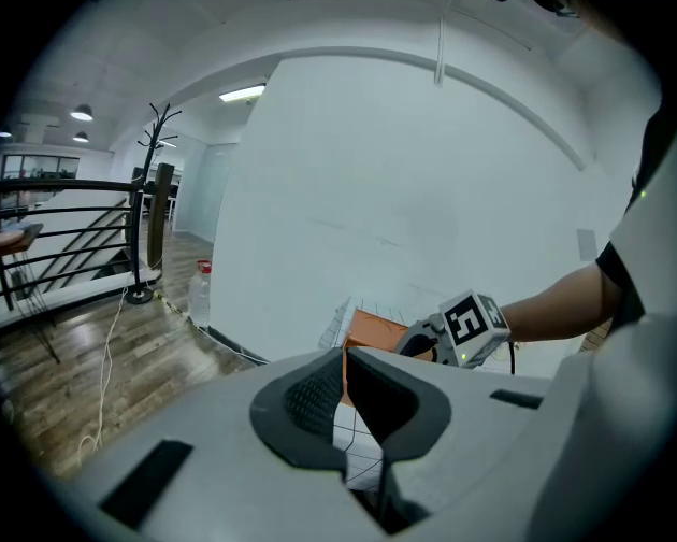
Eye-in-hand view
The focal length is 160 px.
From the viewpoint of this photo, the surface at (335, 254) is 30.3 inches away.
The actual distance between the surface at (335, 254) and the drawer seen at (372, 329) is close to 17.7 inches.
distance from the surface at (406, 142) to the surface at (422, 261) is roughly 22.6 inches
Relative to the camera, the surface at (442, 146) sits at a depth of 22.6 inches.
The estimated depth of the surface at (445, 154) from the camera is 22.8 inches.
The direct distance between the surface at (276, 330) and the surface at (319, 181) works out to 34.4 inches.
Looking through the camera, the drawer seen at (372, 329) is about 15.5 inches away.
